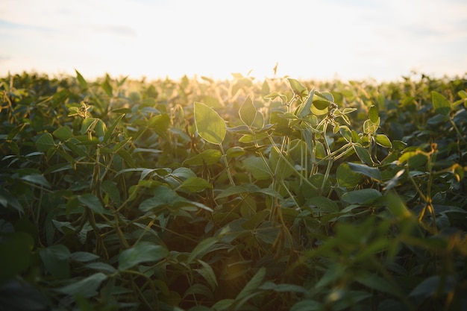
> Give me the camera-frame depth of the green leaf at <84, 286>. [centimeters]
~97.9 centimeters
